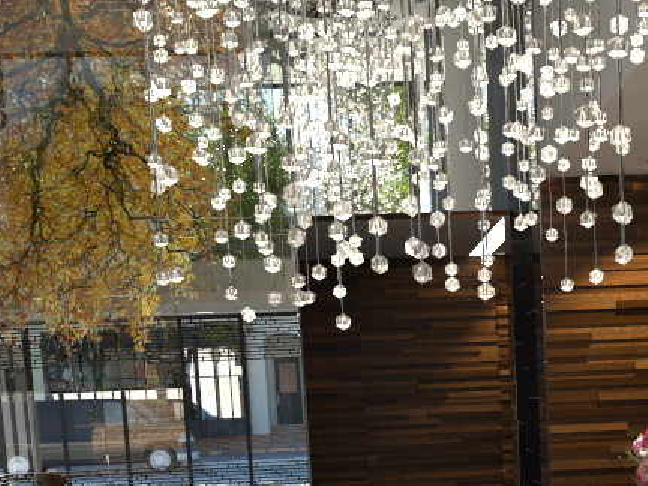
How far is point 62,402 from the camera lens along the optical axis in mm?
9382

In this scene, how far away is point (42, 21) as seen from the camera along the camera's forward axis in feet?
28.6

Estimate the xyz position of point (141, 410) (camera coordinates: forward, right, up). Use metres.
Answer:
(9.37, -1.29, -1.17)

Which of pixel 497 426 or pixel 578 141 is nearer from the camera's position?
pixel 578 141

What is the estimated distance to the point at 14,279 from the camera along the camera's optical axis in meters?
8.56

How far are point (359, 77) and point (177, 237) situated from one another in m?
1.91

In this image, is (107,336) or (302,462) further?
(302,462)

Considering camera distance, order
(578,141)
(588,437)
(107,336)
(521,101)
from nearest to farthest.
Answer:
1. (521,101)
2. (578,141)
3. (588,437)
4. (107,336)

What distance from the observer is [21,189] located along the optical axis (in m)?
8.61

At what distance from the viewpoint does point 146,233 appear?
28.1 ft

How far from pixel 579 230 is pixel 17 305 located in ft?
11.6

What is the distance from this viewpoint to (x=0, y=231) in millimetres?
8587

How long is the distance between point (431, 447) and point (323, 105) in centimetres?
394

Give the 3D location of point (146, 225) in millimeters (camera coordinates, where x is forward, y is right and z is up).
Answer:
(8586, -1096, 77)

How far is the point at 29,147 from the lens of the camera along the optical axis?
28.4 ft

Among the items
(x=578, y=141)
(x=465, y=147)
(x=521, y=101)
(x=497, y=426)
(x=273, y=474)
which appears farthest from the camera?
(x=497, y=426)

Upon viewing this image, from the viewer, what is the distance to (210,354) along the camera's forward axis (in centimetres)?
941

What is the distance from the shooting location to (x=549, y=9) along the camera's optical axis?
7644 millimetres

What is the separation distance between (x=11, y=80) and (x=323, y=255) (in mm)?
3975

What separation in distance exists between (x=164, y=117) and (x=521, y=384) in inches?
248

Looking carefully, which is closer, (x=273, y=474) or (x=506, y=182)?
(x=506, y=182)

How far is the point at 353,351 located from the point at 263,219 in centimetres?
881

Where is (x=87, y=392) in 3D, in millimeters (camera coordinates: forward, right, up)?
(9391, -1658, -1047)
